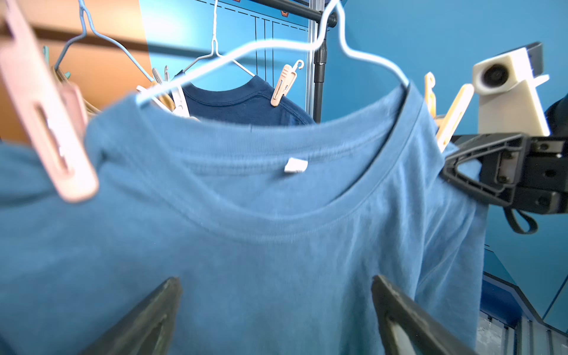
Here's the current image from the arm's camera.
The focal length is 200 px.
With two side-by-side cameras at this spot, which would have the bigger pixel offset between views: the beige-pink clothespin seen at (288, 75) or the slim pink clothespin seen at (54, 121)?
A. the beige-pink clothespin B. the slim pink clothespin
B
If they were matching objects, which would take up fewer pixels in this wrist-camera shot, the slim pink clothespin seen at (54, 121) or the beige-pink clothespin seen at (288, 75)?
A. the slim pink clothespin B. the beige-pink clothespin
B
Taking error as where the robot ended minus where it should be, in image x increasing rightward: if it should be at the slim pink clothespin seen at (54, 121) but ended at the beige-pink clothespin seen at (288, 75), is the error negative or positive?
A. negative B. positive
B
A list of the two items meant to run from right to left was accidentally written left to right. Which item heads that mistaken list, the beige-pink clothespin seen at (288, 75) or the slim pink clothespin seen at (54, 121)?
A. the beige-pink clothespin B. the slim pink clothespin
B
